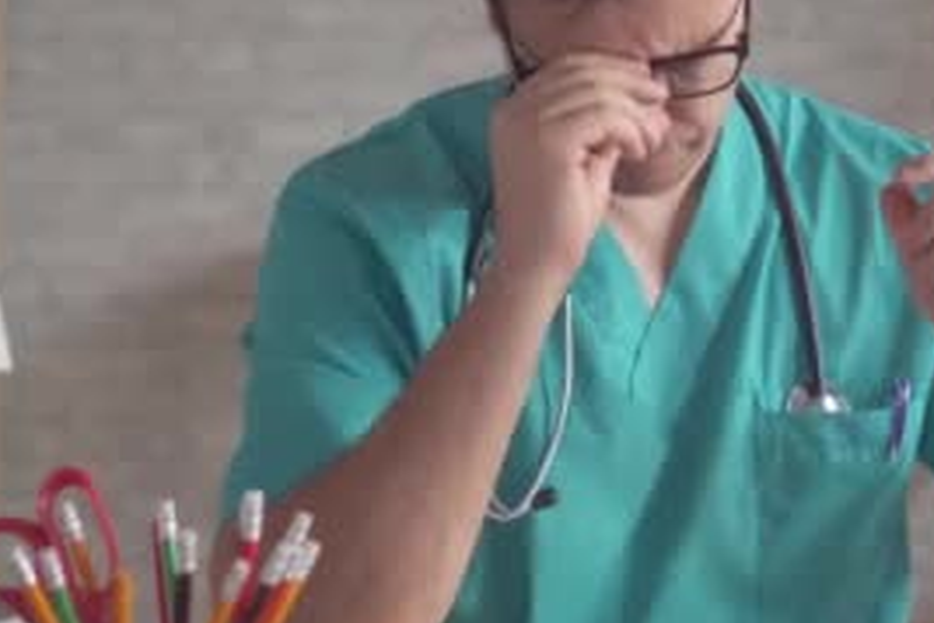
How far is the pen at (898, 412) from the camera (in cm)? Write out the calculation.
Opposite edges: (903, 379), (896, 451)
Physical span across the view ~ 4.9 cm
Span in pixels = sqrt((903 - 896)**2 + (451 - 379)**2) = 72 px
Focal length ~ 2420 px
Distance from the camera = focal length * physical span / span in pixels = 2420 * 4.9 / 72 = 164.7 cm
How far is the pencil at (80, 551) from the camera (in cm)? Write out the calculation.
Opposite edges: (64, 500), (91, 590)
Physical span across the view ~ 4.2 cm
Span in pixels = sqrt((91 - 64)**2 + (590 - 500)**2) = 94 px
Distance from the camera = focal length * physical span / span in pixels = 2420 * 4.2 / 94 = 108.1 cm
